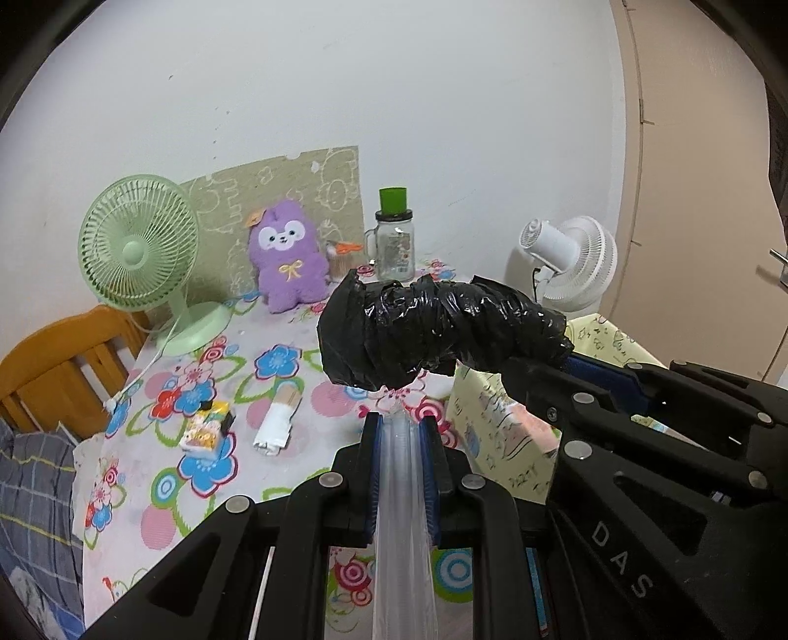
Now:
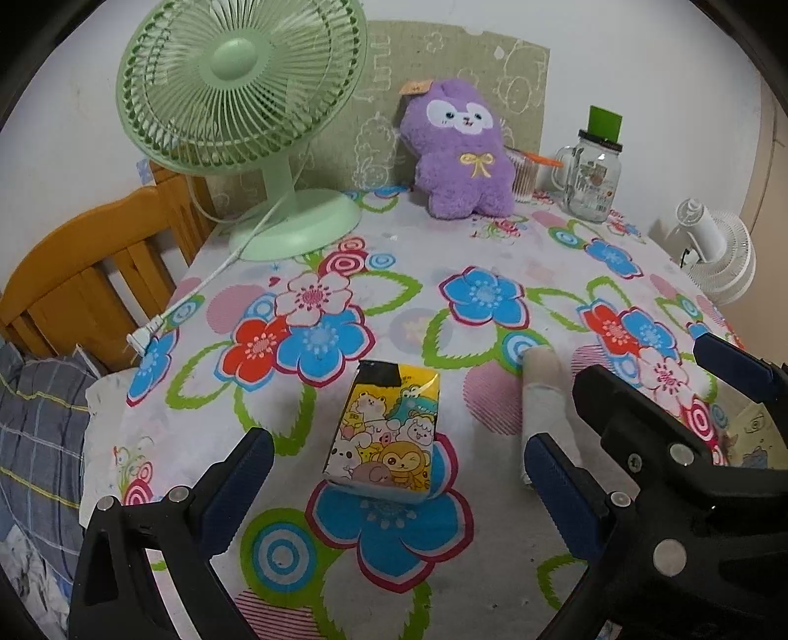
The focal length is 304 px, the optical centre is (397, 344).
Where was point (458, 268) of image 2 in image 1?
[269, 347]
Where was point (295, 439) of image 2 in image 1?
[177, 439]
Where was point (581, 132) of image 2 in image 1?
[377, 214]
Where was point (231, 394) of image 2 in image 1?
[154, 425]
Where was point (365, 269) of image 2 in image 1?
[222, 356]
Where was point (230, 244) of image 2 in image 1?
[157, 346]
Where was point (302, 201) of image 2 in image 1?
[194, 315]
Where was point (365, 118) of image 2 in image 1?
[230, 246]
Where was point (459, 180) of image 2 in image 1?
[279, 286]
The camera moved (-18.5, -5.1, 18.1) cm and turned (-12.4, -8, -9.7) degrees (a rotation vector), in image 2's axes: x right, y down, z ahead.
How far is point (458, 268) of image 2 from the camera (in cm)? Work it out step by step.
In image 1: (269, 347)
Lens distortion: too large to triangulate
Depth by eye: about 27.9 cm
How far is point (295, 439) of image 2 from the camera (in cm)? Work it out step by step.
In image 1: (177, 439)
Lens distortion: too large to triangulate
Depth by eye: about 16.8 cm
